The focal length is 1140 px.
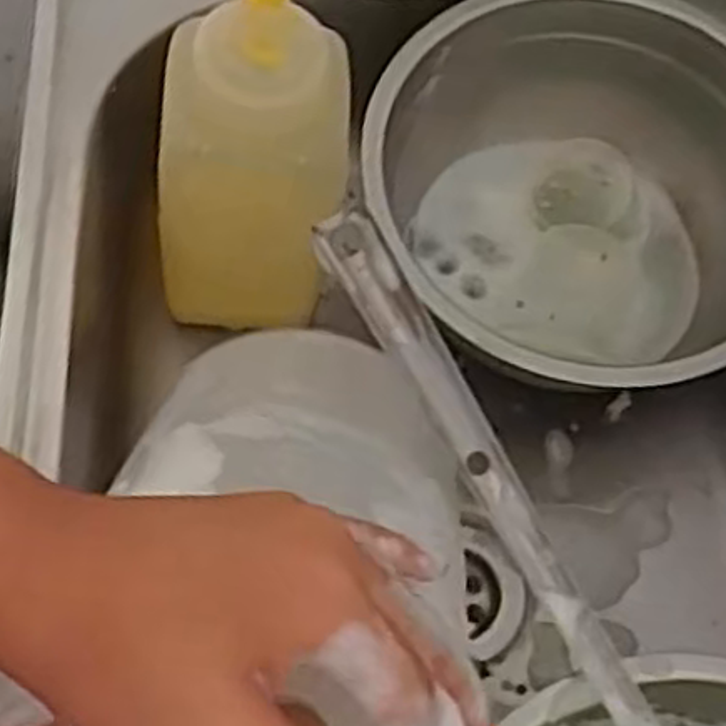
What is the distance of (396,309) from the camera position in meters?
0.44

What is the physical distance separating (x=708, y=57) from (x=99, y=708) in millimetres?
447

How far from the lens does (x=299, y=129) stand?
1.481ft

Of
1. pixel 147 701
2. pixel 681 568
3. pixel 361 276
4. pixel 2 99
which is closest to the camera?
pixel 147 701

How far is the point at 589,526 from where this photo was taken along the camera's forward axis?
573 millimetres

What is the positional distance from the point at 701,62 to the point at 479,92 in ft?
0.38

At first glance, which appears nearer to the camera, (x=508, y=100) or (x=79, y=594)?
(x=79, y=594)

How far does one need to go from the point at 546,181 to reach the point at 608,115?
0.05 m

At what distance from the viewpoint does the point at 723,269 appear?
61.5 centimetres

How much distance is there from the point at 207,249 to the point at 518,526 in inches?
7.50

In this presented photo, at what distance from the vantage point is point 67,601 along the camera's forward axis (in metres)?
0.27

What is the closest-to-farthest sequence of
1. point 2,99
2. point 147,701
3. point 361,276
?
1. point 147,701
2. point 361,276
3. point 2,99

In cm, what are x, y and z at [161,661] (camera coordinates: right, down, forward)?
(-4.7, 6.9, 26.3)

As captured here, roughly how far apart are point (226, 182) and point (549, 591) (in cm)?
20.8

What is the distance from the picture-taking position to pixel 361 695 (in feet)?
0.91

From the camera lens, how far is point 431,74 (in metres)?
0.57

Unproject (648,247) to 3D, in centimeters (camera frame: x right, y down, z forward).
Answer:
(15.2, -6.2, 61.3)

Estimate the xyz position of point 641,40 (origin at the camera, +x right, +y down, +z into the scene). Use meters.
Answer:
(0.140, -0.162, 0.576)

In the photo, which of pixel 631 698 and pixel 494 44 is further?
pixel 494 44

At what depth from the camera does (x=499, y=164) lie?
0.62 metres

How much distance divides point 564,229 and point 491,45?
0.10 meters

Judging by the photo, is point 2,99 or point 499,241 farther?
point 2,99

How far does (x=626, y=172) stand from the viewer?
613 mm
